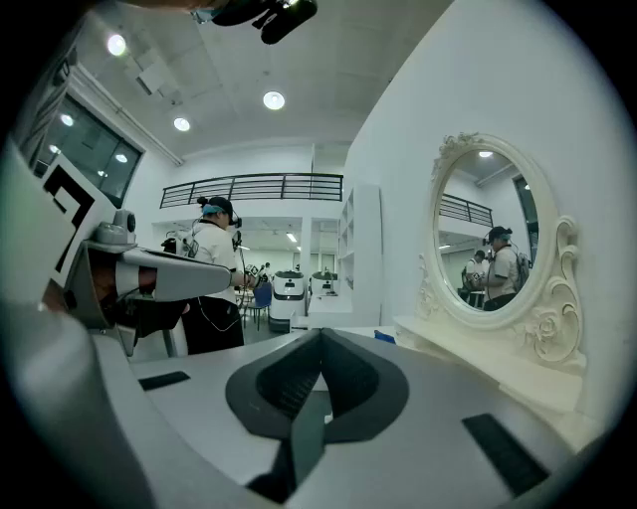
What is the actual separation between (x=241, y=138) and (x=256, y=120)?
709 mm

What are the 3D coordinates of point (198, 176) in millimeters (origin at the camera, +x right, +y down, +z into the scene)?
(-3945, -2513, 3677)

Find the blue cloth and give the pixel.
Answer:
(385,336)

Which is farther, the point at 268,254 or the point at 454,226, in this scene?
the point at 268,254

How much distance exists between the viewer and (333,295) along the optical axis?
2053 millimetres

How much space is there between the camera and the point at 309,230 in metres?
3.452

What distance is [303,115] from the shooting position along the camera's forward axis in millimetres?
3155

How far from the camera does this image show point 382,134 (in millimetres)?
1185

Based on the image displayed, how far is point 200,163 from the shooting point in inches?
143.52

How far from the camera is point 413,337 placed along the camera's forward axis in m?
0.546

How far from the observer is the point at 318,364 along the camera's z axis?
0.095 meters

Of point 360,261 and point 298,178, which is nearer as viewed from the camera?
point 360,261

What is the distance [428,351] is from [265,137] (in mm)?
5333

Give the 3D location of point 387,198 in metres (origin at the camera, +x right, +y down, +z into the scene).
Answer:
(0.549, -0.472, 1.151)

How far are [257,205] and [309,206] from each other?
133.3 cm

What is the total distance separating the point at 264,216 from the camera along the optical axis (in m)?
3.498

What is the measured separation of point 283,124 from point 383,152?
378.5 centimetres

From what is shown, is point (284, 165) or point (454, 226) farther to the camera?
point (284, 165)
